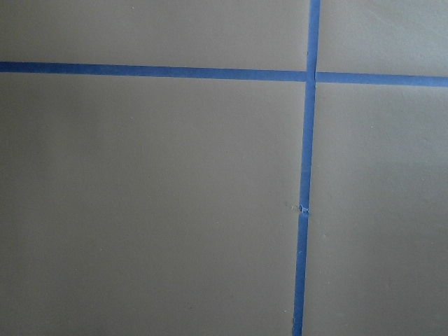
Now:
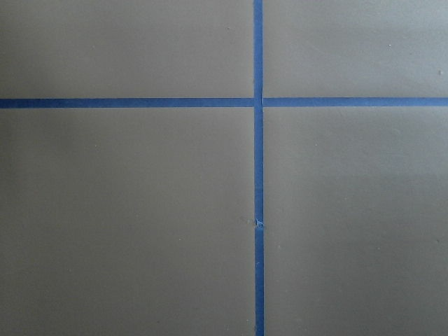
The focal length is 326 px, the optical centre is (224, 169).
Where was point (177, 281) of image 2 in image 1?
[213, 267]
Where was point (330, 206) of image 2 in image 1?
[382, 195]
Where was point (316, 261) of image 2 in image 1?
[363, 253]
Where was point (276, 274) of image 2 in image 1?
[319, 264]
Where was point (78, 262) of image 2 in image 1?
[110, 241]
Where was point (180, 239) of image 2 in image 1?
[218, 222]
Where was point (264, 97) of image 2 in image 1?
[318, 71]
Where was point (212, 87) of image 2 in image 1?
[261, 57]
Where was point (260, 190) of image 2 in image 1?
[307, 173]
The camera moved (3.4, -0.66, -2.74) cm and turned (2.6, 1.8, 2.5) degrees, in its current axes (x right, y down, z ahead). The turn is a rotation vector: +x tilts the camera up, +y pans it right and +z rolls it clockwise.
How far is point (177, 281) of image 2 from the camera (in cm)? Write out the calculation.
Match in image 1: (213, 267)
Lens distortion: small
Without the rotation = (213, 267) rotated by (-2.6, -1.8, -2.5) degrees = (207, 284)
Disparity in x = 207 − 177 = 30 px
Pixels from centre = 207 − 224 = -17 px
Depth = (focal length × move right − pixels from centre × move ahead) ÷ disparity = (326 × 3.4 − (-17) × (-2.74)) ÷ 30 = (1108.4 − 46.58) ÷ 30 = 1061.82 ÷ 30 = 35.4 cm
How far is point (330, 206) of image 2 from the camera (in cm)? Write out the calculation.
Match in image 1: (382, 195)
Lens distortion: small
Without the rotation = (382, 195) rotated by (-2.6, -1.8, -2.5) degrees = (371, 203)
Disparity in x = 371 − 330 = 41 px
Pixels from centre = 371 − 224 = 147 px
Depth = (focal length × move right − pixels from centre × move ahead) ÷ disparity = (326 × 3.4 − 147 × (-2.74)) ÷ 41 = (1108.4 − (-402.78)) ÷ 41 = 1511.18 ÷ 41 = 36.9 cm
